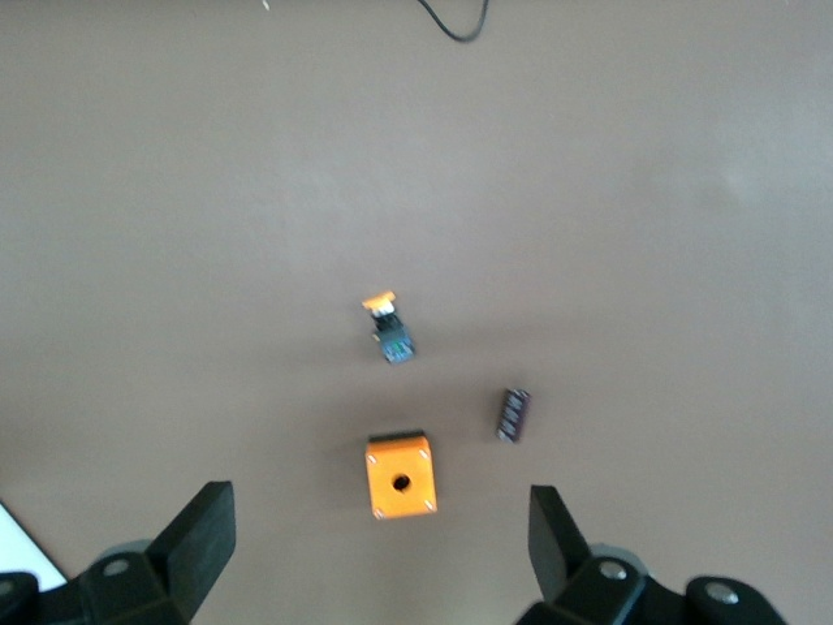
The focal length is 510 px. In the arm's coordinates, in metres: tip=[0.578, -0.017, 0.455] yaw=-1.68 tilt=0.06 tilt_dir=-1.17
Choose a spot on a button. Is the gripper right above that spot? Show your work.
Button: at (389, 327)
Spot straight below the gripper: (386, 334)
Gap right in the image: about 0.003 m
Gap up in the image: about 0.007 m
Image right, in the arm's axes = (cos(yaw), sin(yaw)) = (cos(-1.68), sin(-1.68)) = (-0.109, -0.994)
Image up, in the arm's axes = (-sin(yaw), cos(yaw)) = (0.994, -0.109)
Move = gap right * image right + gap up * image up = 0.003 * (-0.109, -0.994) + 0.007 * (0.994, -0.109) = (0.007, -0.004) m
Goal = tip + move = (0.578, -0.017) + (0.007, -0.004) = (0.585, -0.021) m
Length of the move = sqrt(0.007^2 + (-0.004)^2) = 0.008 m
Lined up (within 0.02 m)? 0.008 < 0.02, so yes
